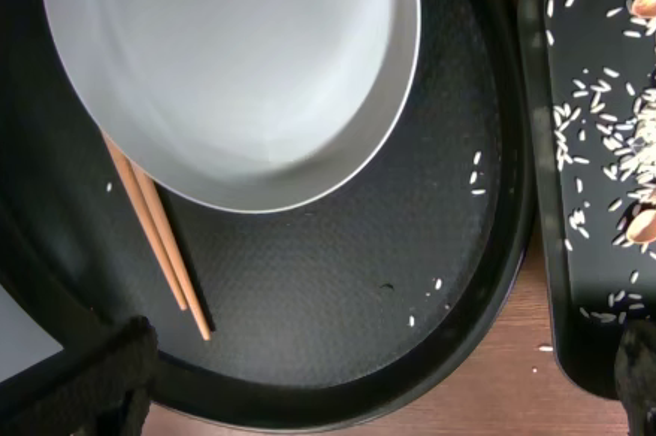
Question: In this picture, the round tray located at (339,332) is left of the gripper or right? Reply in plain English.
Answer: To bring the tool in line with the round tray located at (339,332), nudge it left.

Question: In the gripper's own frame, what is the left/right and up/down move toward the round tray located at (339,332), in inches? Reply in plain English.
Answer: To line the gripper up with the round tray located at (339,332) in its own frame, it should move 1.0 in left and 5.2 in down.

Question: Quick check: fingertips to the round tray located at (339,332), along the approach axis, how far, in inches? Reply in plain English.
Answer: To be level with the round tray located at (339,332), the gripper must still advance 5.6 in.

